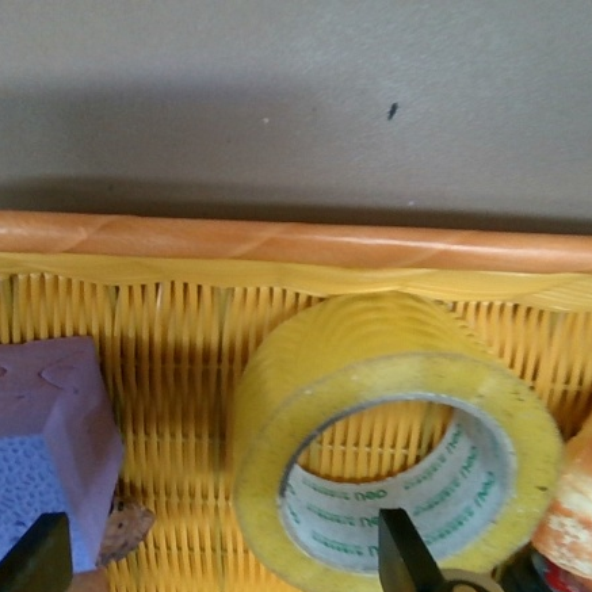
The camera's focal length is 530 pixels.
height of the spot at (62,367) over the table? 31 millimeters.
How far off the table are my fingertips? 67 millimeters.
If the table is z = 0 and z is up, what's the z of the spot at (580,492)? 36 millimeters.
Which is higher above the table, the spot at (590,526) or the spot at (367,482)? The spot at (590,526).
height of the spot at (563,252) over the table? 70 millimeters.
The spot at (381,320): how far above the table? 34 millimeters.
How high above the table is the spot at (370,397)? 57 millimeters.
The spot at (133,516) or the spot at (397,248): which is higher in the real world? The spot at (397,248).
